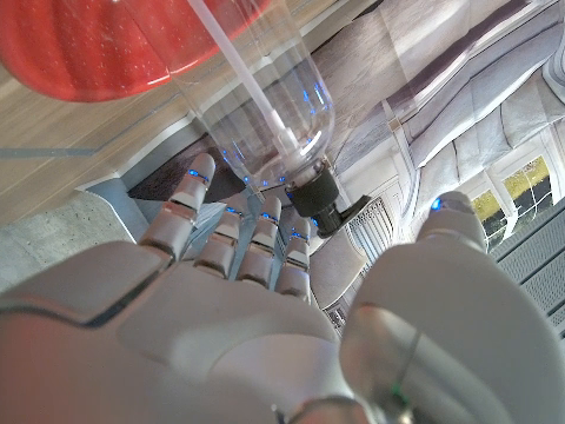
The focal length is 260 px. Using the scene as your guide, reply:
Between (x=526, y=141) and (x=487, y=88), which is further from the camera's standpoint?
(x=526, y=141)

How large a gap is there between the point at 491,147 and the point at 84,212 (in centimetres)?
121.4

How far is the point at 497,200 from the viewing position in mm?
809

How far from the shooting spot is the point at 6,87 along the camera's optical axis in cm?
19.5

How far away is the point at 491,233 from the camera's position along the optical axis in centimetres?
81.9

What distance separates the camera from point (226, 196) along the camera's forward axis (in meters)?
0.665

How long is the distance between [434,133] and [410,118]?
100mm

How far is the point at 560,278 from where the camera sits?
1334mm

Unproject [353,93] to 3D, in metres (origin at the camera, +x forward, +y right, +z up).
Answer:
(0.593, 0.163, 0.247)

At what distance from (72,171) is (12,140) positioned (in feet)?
0.728

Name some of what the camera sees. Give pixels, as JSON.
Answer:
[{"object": "bowl", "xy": [72, 53]}, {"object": "bottle", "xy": [270, 106]}]

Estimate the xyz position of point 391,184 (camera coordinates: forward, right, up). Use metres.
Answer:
(0.656, 0.278, 0.064)

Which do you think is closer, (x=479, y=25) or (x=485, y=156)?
(x=479, y=25)

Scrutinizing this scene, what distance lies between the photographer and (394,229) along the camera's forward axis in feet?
2.310

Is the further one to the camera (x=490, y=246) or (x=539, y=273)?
(x=539, y=273)

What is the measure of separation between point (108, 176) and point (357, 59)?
2.100 ft

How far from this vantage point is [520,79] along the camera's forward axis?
2.494 ft

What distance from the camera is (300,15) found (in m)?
0.503
